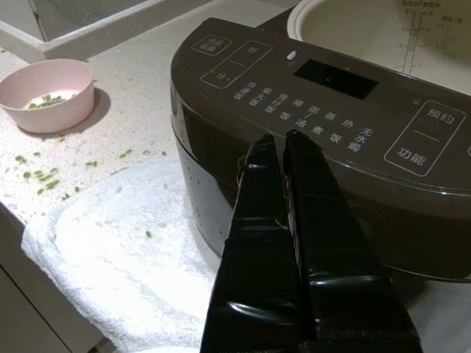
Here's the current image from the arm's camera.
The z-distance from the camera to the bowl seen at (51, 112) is 473 mm.
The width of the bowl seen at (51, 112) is 122 mm.
